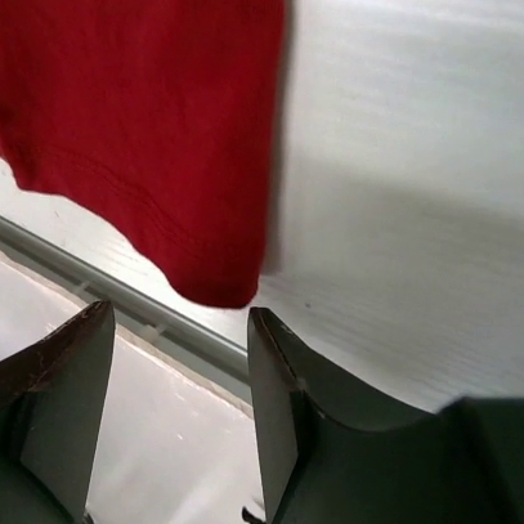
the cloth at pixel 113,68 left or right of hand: left
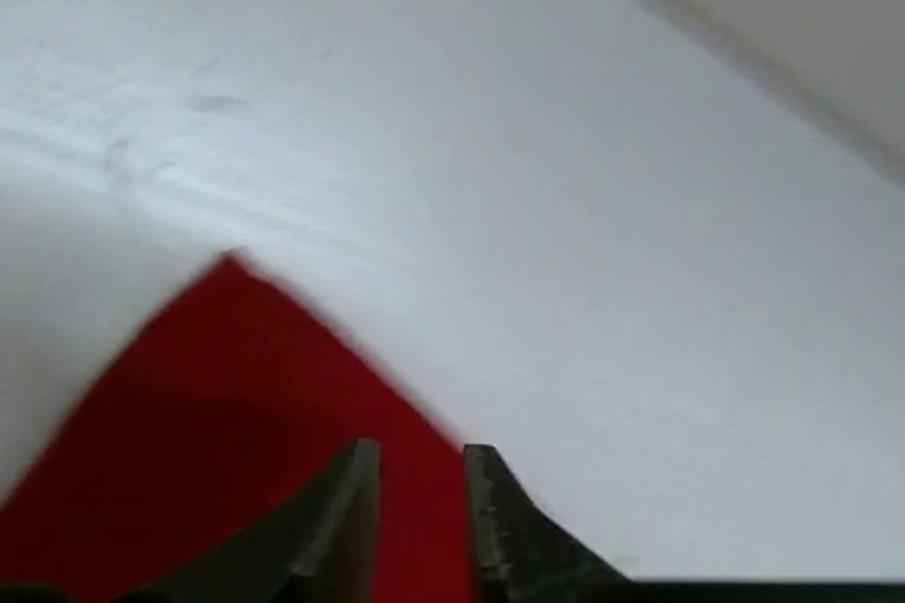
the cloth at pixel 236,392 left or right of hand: left
